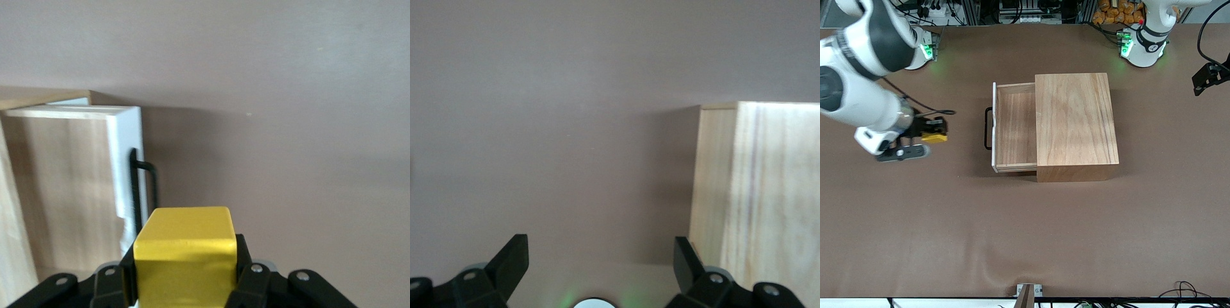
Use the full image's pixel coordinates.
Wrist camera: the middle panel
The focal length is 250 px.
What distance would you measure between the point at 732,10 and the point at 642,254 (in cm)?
61.2

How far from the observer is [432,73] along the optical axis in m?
0.596

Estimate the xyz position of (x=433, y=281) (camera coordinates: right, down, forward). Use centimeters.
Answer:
(-51.4, 34.7, 69.1)

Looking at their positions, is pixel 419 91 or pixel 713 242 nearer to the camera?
pixel 713 242

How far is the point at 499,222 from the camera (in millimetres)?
652

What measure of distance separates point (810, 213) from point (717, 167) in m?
0.154

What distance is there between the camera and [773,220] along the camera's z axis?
0.393m

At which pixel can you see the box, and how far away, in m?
(760,193), 0.386 m

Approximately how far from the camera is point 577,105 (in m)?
0.590

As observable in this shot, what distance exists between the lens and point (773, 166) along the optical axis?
1.240 ft

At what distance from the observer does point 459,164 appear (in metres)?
0.631

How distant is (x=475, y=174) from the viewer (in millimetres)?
634

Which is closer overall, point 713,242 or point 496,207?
point 713,242

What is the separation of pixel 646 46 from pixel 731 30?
7.48 inches

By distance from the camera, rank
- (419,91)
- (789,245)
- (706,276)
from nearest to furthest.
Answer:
(706,276) < (789,245) < (419,91)

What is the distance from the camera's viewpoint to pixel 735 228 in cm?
39.8

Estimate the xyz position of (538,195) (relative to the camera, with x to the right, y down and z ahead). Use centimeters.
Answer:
(-20.2, 9.9, 63.3)

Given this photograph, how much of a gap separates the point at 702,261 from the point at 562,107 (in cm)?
46.1
